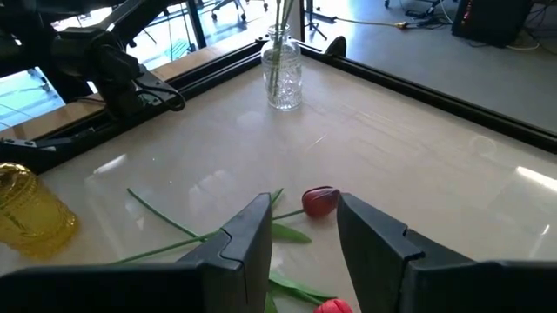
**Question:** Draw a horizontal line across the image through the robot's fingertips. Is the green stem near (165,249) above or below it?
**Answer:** In the image, the green stem near (165,249) is below the robot's fingertips.

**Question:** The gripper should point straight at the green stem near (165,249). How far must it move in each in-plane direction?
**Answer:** To point right at the green stem near (165,249), I need to shift 0.142 m left and 0.151 m down.

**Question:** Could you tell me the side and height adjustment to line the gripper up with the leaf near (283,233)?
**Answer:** The gripper is lined up with the leaf near (283,233) once it moves 0.011 m left and 0.134 m down.

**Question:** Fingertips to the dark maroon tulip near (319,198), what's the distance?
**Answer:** The straight-line distance between the gripper tips and the dark maroon tulip near (319,198) is 0.206 m.

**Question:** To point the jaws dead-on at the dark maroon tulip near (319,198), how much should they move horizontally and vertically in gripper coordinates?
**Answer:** Aligning the claw with the dark maroon tulip near (319,198) in the gripper's frame takes 0.029 m right and 0.097 m down.

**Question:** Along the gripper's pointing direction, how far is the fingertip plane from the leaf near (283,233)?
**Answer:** Only counting the approach direction, the leaf near (283,233) is forward of the fingertip plane by 0.167 m.

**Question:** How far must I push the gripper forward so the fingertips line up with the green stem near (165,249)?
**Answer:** Counting only the direction the gripper points, the green stem near (165,249) is ahead of the jaw tips by 0.161 m.

